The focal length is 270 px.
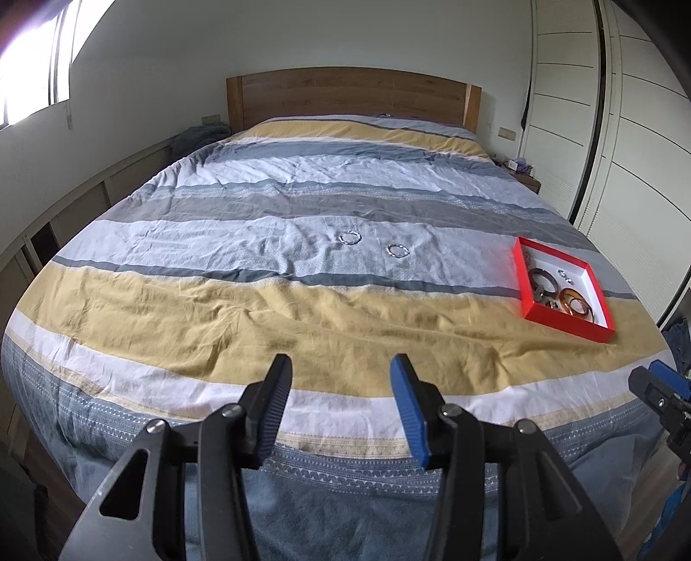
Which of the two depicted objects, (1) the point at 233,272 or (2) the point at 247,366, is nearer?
(2) the point at 247,366

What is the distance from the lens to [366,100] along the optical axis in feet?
4.961

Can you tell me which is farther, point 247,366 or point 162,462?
point 247,366

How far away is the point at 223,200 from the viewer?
63.4 cm

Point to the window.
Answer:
[30,61]

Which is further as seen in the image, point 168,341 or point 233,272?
point 233,272

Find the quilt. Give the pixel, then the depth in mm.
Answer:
(346,319), 330 mm

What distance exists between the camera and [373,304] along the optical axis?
0.357 metres

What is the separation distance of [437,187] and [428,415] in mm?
805

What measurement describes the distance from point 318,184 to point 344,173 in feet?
0.470

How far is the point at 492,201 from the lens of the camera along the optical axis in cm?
71.1

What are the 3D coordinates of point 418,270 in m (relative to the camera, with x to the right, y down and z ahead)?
(0.126, -0.033, 0.425)

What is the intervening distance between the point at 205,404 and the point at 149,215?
0.597 meters

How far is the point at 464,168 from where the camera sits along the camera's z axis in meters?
1.033

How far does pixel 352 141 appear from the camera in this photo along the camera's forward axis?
122.5cm

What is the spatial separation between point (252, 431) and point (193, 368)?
0.837 feet

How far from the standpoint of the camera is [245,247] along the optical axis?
0.450 m

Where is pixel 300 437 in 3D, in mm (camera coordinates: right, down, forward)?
(-38, 136, 216)

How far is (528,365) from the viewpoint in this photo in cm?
28.1
